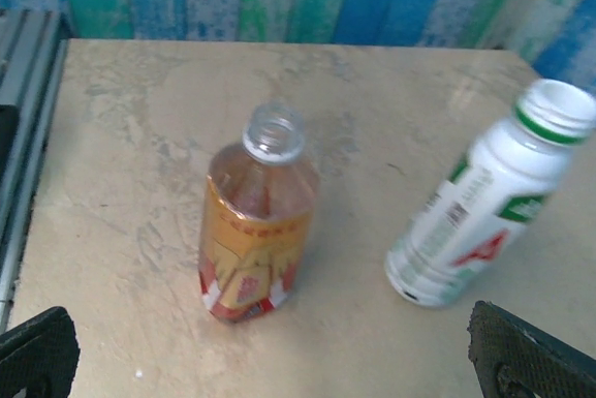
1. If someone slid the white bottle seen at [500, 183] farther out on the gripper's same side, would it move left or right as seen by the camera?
right
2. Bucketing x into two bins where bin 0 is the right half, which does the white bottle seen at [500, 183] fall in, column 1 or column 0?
column 0
